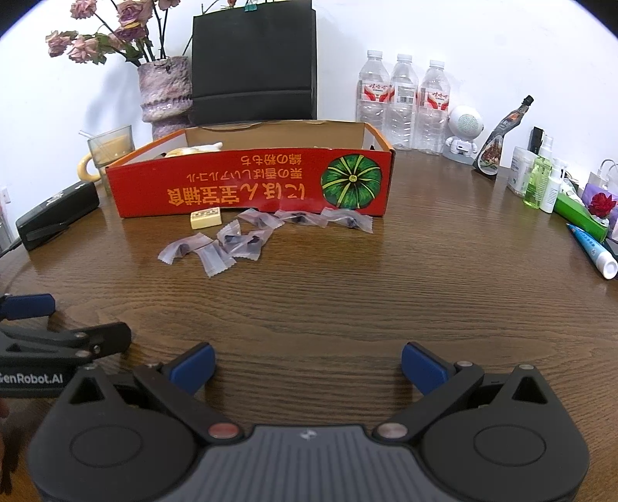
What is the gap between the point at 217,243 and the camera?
0.755ft

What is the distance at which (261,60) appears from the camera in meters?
0.42

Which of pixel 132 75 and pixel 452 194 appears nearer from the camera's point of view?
pixel 452 194

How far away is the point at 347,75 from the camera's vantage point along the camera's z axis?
515 mm

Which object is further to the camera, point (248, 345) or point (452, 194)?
point (452, 194)

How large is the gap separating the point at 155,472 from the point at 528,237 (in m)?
0.39

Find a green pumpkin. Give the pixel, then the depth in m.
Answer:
(352, 182), 0.264 m

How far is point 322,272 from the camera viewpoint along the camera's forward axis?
21.5 centimetres

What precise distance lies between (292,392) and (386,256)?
5.58 inches

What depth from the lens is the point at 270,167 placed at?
0.26 metres

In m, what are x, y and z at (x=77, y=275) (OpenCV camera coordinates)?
(-0.230, -0.003, 0.214)

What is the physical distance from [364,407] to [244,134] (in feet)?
1.51

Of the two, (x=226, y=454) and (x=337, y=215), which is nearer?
(x=226, y=454)

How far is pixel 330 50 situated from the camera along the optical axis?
48.1 centimetres

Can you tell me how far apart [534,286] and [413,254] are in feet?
0.41

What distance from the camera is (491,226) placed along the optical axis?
289 millimetres

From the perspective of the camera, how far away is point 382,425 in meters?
0.06

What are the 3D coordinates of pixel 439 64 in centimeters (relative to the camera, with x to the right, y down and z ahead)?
(27.6, -45.6, 43.8)
